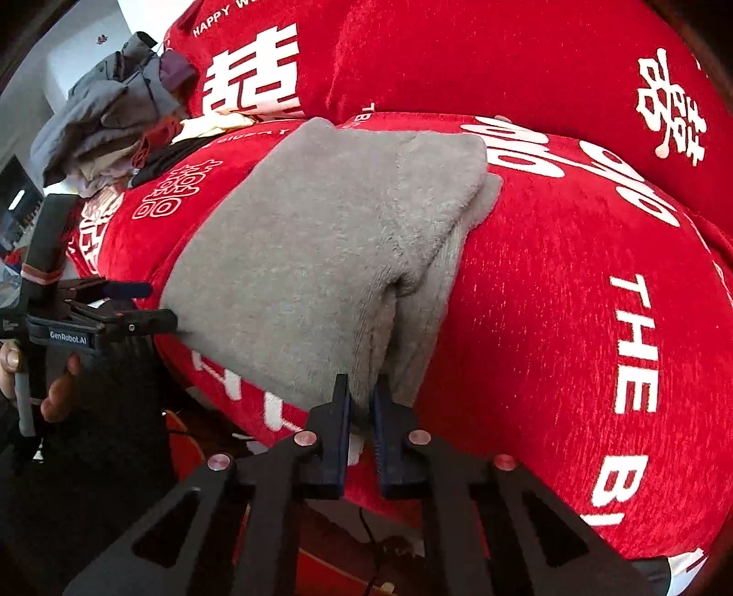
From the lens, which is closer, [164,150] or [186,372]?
[186,372]

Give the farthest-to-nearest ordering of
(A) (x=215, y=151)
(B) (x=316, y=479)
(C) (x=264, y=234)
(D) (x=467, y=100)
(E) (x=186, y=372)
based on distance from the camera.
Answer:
(A) (x=215, y=151) → (D) (x=467, y=100) → (E) (x=186, y=372) → (C) (x=264, y=234) → (B) (x=316, y=479)

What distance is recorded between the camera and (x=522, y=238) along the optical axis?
176mm

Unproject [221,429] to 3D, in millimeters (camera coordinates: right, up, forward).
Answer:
(-180, -151, 310)

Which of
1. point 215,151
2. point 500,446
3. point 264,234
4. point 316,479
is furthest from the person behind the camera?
point 215,151

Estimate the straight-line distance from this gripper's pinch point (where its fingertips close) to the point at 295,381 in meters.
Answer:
0.032

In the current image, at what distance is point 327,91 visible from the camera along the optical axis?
447mm

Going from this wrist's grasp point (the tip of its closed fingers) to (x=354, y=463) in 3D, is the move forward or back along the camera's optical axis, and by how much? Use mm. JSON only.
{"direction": "forward", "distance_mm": 28}

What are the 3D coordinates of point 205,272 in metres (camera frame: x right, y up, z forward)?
(-0.107, 0.028, 0.173)

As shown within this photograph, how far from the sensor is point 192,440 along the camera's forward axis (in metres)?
0.246

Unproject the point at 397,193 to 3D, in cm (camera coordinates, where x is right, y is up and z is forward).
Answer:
(2.3, 7.1, 15.7)

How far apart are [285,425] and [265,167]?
0.704 feet

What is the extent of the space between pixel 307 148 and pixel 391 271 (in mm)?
184

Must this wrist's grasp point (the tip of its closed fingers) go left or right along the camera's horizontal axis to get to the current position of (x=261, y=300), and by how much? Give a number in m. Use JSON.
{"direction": "left", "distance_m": 0.056}

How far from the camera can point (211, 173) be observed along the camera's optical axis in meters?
0.403

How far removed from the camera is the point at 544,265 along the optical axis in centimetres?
16.0

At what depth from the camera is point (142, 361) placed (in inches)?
10.40

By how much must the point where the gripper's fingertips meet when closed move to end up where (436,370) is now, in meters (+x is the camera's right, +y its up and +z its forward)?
(0.042, 0.005, 0.022)

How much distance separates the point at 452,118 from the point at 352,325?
44.8 cm

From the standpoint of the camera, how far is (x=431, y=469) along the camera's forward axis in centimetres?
6.4

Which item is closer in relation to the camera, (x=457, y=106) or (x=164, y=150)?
(x=457, y=106)

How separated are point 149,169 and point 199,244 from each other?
0.569 meters

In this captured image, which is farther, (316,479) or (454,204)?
(454,204)

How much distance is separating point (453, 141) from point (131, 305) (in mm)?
363

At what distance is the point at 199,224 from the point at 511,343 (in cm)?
36.9

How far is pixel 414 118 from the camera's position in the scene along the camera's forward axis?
0.392 meters

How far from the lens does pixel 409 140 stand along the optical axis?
21.1 cm
